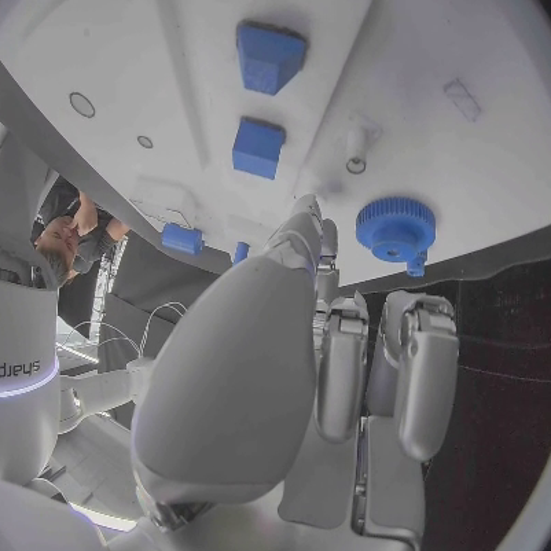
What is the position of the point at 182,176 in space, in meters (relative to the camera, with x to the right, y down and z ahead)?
(-0.078, -0.068, 0.139)

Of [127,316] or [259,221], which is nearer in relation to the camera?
[259,221]

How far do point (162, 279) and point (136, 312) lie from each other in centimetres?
28.0

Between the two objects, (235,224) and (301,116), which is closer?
(301,116)

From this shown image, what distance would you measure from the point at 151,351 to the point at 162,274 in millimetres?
428

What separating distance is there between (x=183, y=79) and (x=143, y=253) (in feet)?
4.671

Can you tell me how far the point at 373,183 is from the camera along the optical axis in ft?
0.328

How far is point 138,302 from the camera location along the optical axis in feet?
3.588

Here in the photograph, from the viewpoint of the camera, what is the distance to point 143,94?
0.217 feet

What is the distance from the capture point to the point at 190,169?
128mm

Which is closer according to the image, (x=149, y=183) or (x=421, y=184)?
(x=421, y=184)

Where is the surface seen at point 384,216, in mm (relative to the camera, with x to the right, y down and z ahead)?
(68, -30, 105)

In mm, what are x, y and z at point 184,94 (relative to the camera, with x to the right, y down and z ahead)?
(-44, -73, 71)

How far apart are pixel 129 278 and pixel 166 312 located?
1.272 feet

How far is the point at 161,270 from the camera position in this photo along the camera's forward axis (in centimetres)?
115.5

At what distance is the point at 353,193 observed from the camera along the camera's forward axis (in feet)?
0.370

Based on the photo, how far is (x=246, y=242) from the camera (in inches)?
8.74

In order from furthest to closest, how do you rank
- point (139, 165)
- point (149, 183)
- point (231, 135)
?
1. point (149, 183)
2. point (139, 165)
3. point (231, 135)

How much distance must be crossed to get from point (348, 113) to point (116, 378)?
63.6 centimetres

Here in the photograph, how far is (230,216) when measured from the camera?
19.5 centimetres

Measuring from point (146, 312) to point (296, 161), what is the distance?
4.491 feet

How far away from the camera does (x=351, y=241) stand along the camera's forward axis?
0.560 ft

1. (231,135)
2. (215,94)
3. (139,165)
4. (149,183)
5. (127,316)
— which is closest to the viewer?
(215,94)
